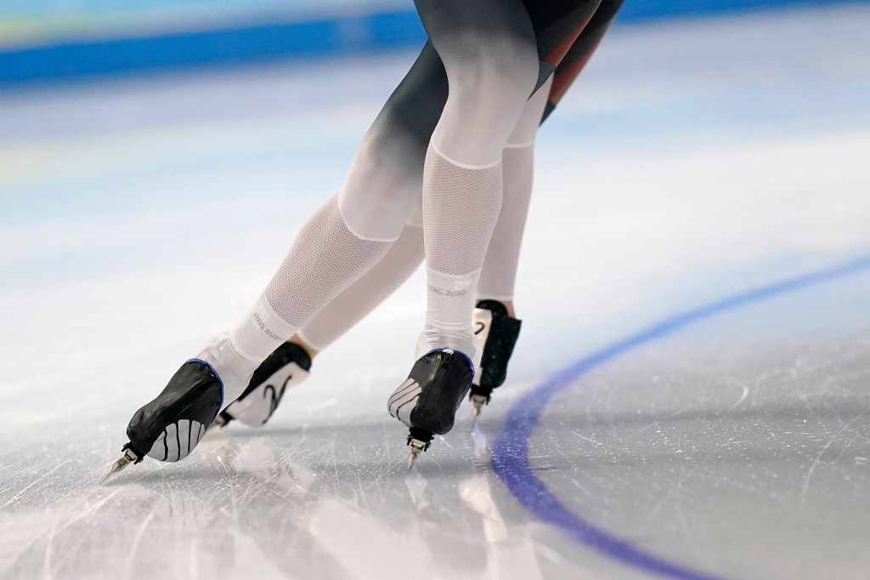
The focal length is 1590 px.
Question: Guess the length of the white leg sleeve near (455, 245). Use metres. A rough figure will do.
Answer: roughly 0.3 metres

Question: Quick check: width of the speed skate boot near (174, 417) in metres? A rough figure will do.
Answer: roughly 0.1 metres

